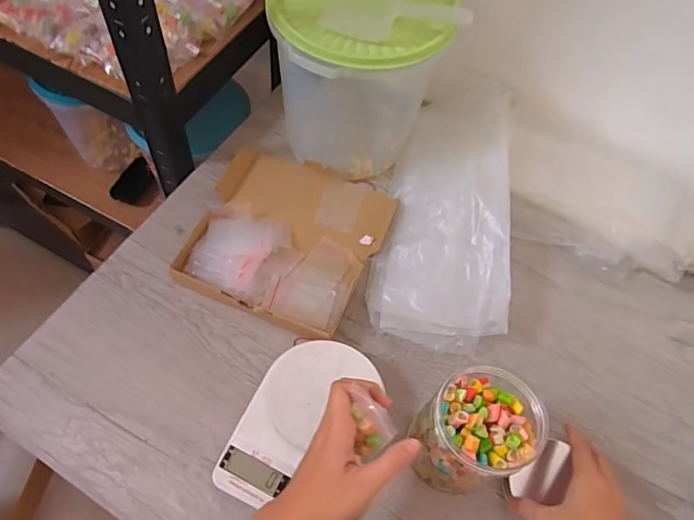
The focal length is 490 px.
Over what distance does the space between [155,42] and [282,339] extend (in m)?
0.358

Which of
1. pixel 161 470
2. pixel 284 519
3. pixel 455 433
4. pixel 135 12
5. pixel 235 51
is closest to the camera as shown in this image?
pixel 284 519

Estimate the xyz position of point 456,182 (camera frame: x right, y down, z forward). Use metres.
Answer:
(0.135, -0.094, 0.639)

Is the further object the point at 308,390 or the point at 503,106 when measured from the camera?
the point at 503,106

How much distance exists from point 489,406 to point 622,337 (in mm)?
276

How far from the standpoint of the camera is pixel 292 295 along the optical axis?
578 mm

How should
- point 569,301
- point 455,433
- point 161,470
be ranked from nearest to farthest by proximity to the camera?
point 455,433
point 161,470
point 569,301

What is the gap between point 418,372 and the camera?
0.543 meters

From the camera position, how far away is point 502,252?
572 mm

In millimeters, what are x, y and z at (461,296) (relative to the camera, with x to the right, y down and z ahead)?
(129, 44, 574)

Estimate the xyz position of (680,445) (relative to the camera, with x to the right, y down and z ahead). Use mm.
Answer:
(350, 198, 534)

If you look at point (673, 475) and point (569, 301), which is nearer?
point (673, 475)

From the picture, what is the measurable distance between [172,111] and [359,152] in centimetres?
25.5

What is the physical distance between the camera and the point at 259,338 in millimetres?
551

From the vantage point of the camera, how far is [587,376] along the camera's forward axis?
1.856ft

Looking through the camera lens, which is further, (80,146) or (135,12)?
(80,146)

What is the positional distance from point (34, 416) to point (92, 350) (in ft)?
0.285

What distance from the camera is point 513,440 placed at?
0.404m

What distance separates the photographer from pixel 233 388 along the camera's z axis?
514 mm

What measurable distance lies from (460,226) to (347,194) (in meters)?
0.153

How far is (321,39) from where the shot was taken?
1.773 ft

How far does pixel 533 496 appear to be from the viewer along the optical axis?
52.2cm

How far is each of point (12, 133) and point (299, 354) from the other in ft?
3.365
